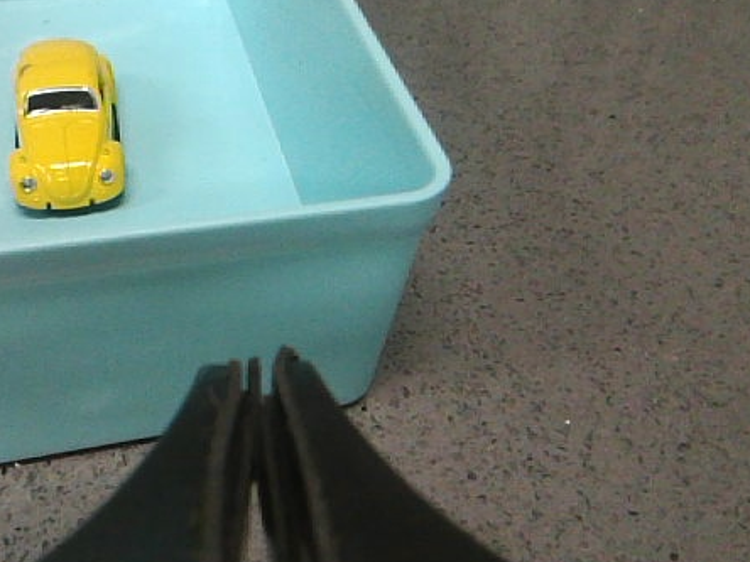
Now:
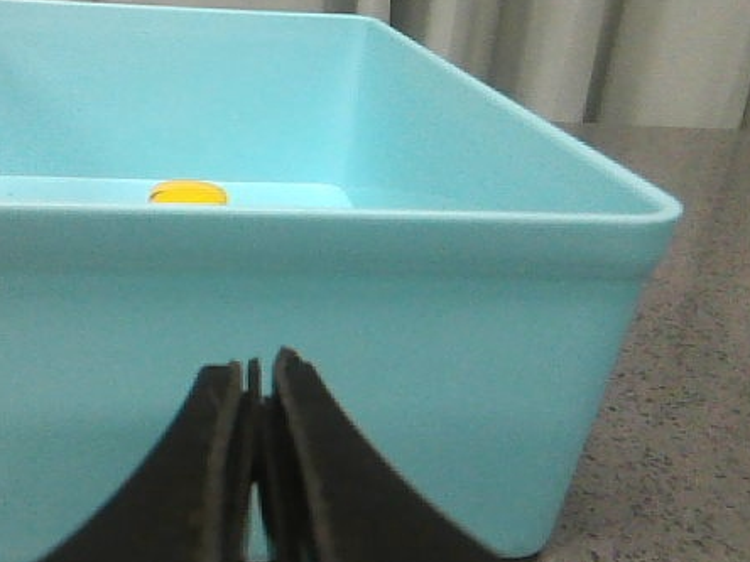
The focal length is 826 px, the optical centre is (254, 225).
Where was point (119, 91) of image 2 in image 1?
out of view
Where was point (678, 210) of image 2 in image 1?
[446, 174]
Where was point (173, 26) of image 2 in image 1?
out of view
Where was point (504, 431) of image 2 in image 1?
[321, 339]
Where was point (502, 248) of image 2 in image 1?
[297, 237]
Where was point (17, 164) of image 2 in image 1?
out of view
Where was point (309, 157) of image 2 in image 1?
out of view
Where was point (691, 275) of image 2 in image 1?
[544, 68]
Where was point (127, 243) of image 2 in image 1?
out of view
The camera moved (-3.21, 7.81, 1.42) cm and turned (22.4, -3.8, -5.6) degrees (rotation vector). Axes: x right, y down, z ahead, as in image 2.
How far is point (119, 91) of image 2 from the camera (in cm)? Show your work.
Same point in image 1: out of view, so can't triangulate
Estimated depth ≈ 46.2 cm
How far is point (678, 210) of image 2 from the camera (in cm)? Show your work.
Same point in image 1: (446, 174)
Lens distortion: small
Without the rotation = (446, 174) rotated by (-22.4, 3.8, 5.6) degrees = (506, 533)
Parallax in y = 533 - 210 = 323 px
Pixels from centre = 533 - 225 = 308 px
Depth = (focal length × move down - pixels from centre × move ahead) / parallax = (826 × 7.81 - 308 × 1.42) / 323 = (6451.06 - 437.36) / 323 = 6013.7 / 323 = 18.6 cm
